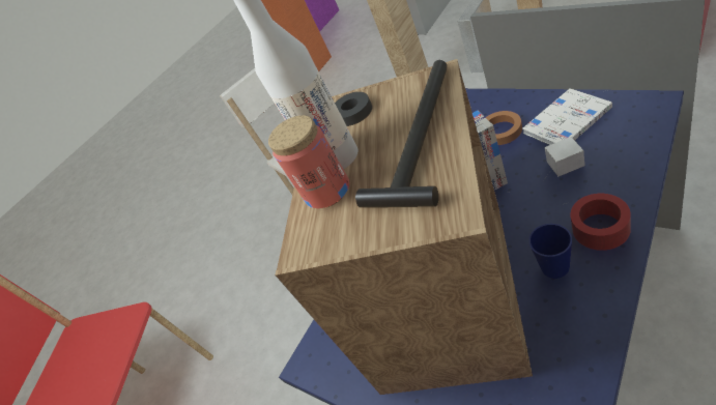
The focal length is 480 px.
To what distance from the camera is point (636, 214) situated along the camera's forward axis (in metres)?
0.963

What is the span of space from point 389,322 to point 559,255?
14.16 inches

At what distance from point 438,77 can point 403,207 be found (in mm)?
263

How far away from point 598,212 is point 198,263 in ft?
7.465

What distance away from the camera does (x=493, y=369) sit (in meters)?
0.825

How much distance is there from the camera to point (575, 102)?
4.015 ft

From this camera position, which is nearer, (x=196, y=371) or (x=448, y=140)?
(x=448, y=140)

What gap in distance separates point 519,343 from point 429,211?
0.969 feet

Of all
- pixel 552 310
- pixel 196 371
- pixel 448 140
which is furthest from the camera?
pixel 196 371

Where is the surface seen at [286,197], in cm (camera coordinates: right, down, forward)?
(-41.9, -3.1, 286.3)

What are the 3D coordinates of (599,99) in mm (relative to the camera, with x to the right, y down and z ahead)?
(613, -260, 1196)

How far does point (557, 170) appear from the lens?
1.091 m

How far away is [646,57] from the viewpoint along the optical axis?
1.355 m

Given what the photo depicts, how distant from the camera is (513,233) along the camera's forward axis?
105.0cm

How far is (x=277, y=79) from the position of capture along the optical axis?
637mm

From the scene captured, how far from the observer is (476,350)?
780 mm

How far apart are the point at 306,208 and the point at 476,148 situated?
415 millimetres

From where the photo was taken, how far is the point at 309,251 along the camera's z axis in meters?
0.661

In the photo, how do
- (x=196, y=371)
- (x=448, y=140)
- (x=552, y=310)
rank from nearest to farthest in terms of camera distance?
1. (x=448, y=140)
2. (x=552, y=310)
3. (x=196, y=371)

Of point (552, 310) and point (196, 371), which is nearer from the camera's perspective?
point (552, 310)

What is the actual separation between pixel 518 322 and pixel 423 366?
0.694 feet

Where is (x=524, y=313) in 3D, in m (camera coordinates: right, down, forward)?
(0.320, 0.212, 0.919)
